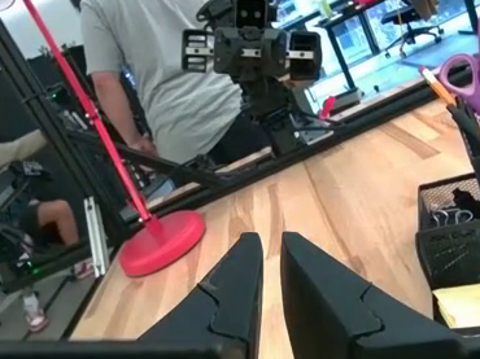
(1) sideways move needed to align with the pen at pixel (443, 93)? Roughly is fine.
Solution: 16 centimeters to the right
(2) What's the approach distance from the fingertips to the pen at pixel (443, 93)? Roughly is fine.
Solution: ~26 centimeters
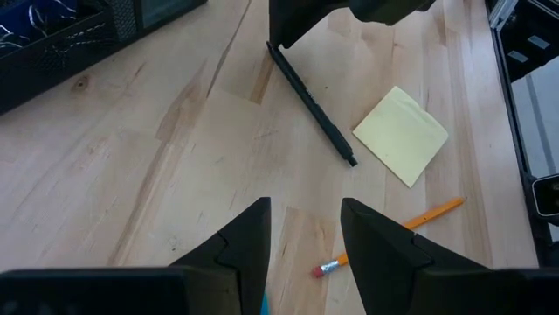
(3) sideways move needed to align with the orange pencil? Roughly is fine.
Solution: 2 centimeters to the right
(4) What's the approach distance from the fingertips to the long black pen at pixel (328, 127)? Roughly is fine.
Solution: ~16 centimeters
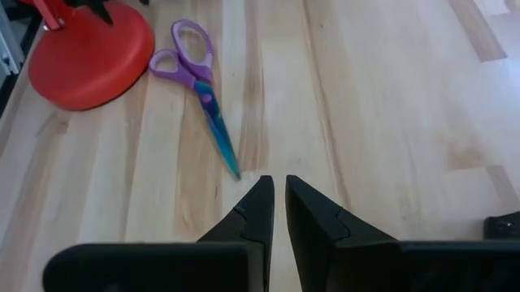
(5) sideways move needed to align with the purple-handled scissors? Roughly is fine.
Solution: 8 centimeters to the left
(6) What's the approach distance from the fingertips to the purple-handled scissors? Roughly is fine.
Solution: ~20 centimeters
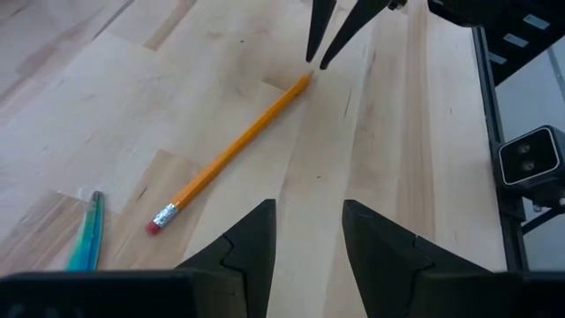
(7) sideways move needed to align with the orange pencil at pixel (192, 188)? Roughly is fine.
Solution: 7 centimeters to the left
(8) What's the approach distance from the fingertips to the orange pencil? Roughly is fine.
Solution: ~7 centimeters
